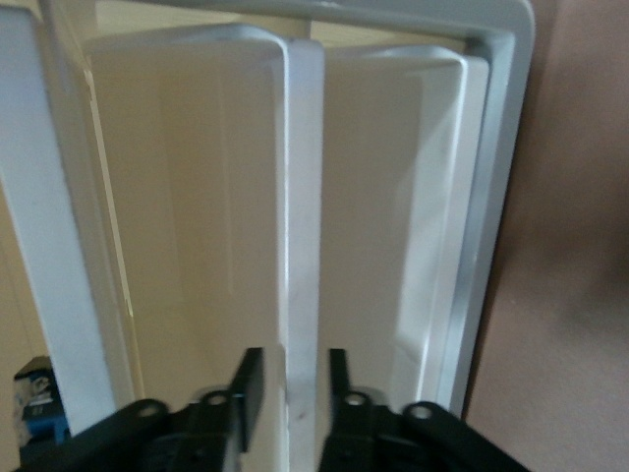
Query: Which is closer to the camera if you compare the surface at (282, 116) and the surface at (153, 62)?
A) the surface at (153, 62)
B) the surface at (282, 116)
Result: B
Query: Which is closer to the camera if you compare the surface at (422, 452) and the surface at (286, 318)?
A) the surface at (286, 318)
B) the surface at (422, 452)
Result: B
Query: i need the depth for the surface at (248, 26)
A) 10.3 cm
B) 17.8 cm
Result: A
Query: Range to the surface at (89, 147)?
A) 21.5 cm
B) 11.0 cm
Result: B
Query: What's the depth of the surface at (83, 343) in this frame?
A) 15.7 cm
B) 10.5 cm
Result: B
Query: how far is it the surface at (153, 62) to the surface at (83, 343)
A) 13.3 cm
B) 26.6 cm
Result: A
Query: Between the surface at (89, 147) and the surface at (282, 116), how far is it?
A) 2.8 cm
B) 5.7 cm
Result: B
